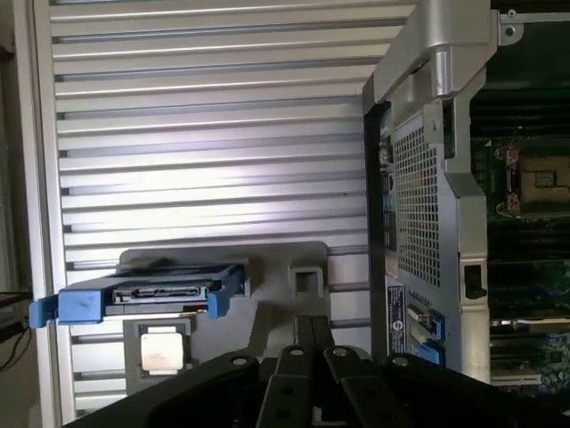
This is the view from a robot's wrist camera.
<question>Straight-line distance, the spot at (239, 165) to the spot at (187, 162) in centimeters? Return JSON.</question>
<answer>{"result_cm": 5.4}</answer>
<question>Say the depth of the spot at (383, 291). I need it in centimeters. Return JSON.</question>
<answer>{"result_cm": 35.4}</answer>
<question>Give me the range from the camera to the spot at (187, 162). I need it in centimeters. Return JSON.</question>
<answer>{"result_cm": 36.7}</answer>
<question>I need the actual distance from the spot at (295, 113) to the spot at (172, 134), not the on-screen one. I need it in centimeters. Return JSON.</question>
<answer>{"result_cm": 13.1}</answer>
